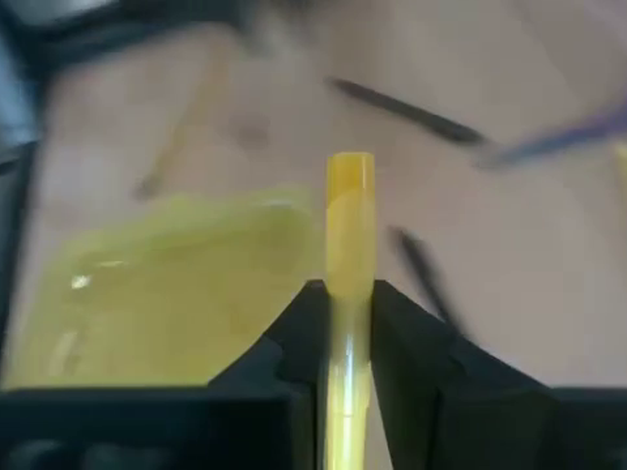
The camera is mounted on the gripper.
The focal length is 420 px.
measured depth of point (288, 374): 6.2 cm
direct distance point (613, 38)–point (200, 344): 39.9 cm
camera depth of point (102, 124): 43.1 cm
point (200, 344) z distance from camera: 28.5 cm
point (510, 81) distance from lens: 34.2 cm
